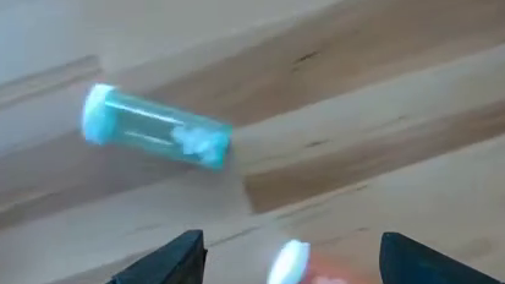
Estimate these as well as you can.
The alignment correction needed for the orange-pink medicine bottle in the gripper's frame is one centimetre right and six centimetres down.
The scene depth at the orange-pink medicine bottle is twenty centimetres.
